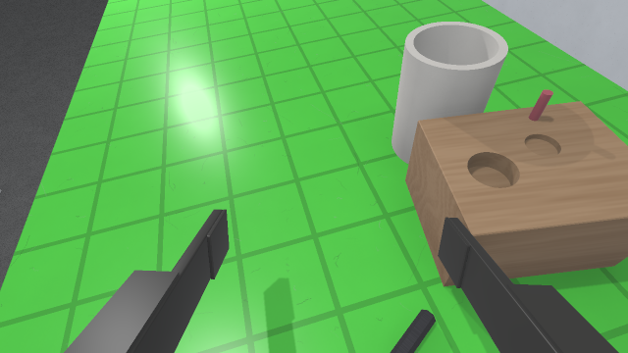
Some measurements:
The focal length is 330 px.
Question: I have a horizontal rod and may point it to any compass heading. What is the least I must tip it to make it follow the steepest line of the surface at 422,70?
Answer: 90°.

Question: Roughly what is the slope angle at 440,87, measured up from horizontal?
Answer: 90°.

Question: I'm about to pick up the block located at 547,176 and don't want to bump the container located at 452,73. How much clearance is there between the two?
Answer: 0.5 centimeters.

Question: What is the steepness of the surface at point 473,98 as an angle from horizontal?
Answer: 90°.

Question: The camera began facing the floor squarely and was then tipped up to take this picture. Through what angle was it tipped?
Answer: 41°.

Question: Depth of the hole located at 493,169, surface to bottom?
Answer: 1.1 centimeters.

